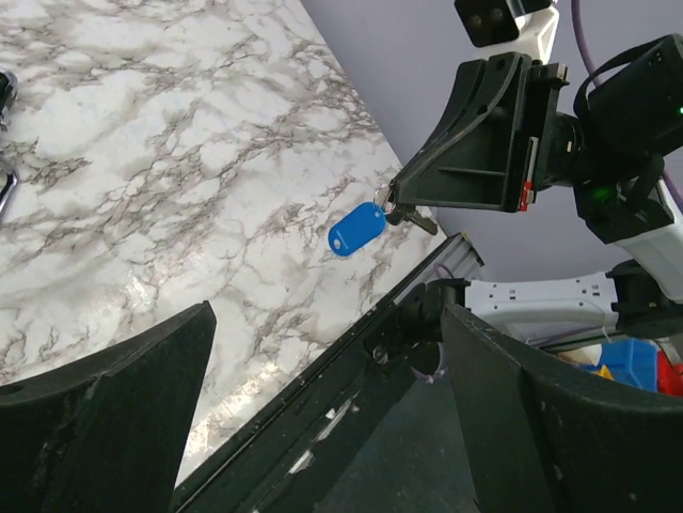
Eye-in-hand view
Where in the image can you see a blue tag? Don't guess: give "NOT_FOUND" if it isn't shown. x=355, y=231
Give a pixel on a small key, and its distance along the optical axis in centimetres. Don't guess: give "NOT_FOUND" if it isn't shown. x=414, y=220, 27.4 centimeters
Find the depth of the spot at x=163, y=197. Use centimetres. 55.5
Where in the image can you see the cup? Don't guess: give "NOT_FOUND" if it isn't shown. NOT_FOUND
